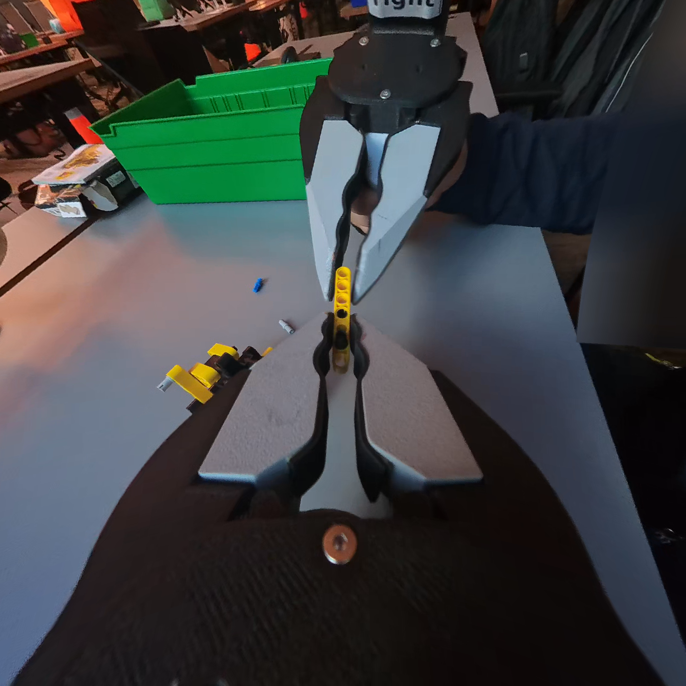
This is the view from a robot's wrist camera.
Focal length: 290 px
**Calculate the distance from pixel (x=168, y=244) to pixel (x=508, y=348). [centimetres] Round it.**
Roughly 39 centimeters.

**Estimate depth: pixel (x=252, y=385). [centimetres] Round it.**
It's about 9 centimeters away.

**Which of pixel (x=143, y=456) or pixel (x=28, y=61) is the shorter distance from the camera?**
I'd say pixel (x=143, y=456).

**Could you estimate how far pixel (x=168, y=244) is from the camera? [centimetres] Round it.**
Maybe 36 centimeters.

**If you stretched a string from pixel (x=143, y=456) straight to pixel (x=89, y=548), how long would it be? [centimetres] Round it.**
Somewhere around 5 centimeters.

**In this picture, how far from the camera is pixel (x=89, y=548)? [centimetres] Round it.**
The camera is 16 centimeters from pixel (x=89, y=548).

